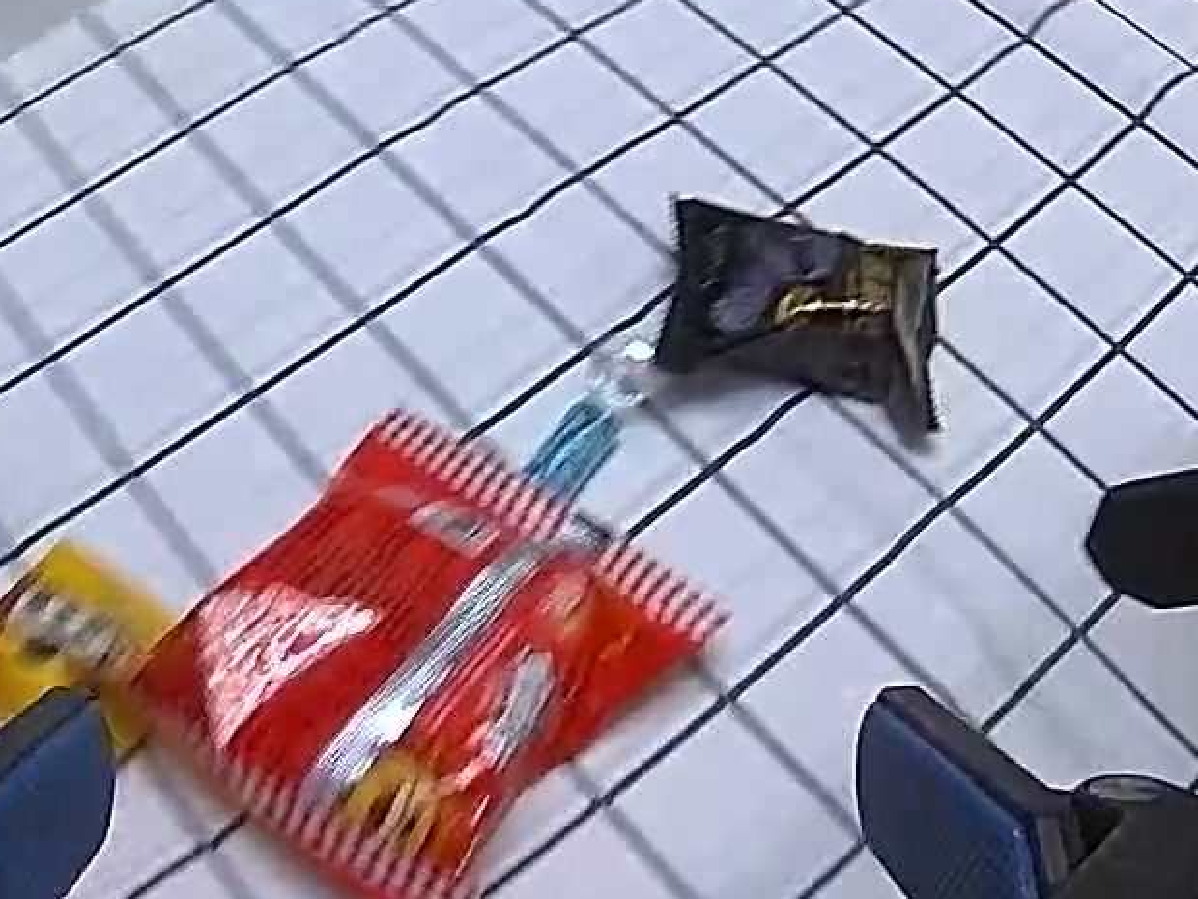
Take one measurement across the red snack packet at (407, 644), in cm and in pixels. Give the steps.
True size ~ 7.7 cm
Edges: (281, 536), (552, 769)
Apparent size = sqrt((552 - 281)**2 + (769 - 536)**2) = 357 px
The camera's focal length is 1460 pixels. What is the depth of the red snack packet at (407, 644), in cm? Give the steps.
Depth = focal length * true size / apparent size = 1460 * 7.7 / 357 = 31.5 cm
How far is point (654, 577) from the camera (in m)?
0.310
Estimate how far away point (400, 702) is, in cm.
28.7
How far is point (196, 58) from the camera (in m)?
0.423
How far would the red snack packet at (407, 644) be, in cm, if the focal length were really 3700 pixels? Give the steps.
Depth = focal length * true size / apparent size = 3700 * 7.7 / 357 = 79.8 cm
